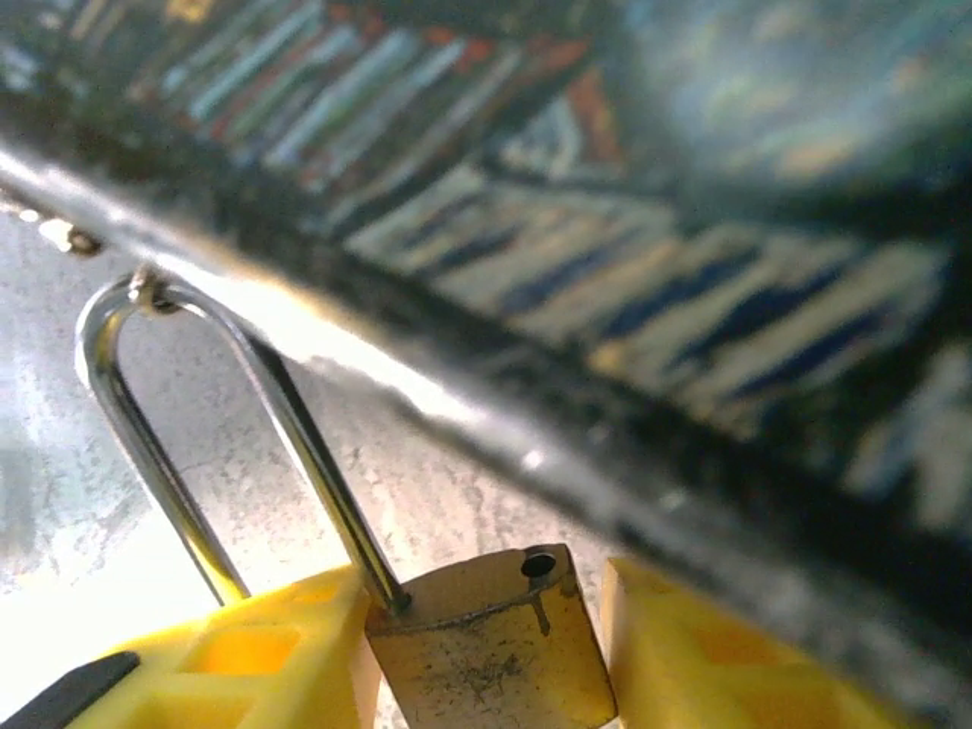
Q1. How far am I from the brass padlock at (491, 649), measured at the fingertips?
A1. Approximately 0.6 inches

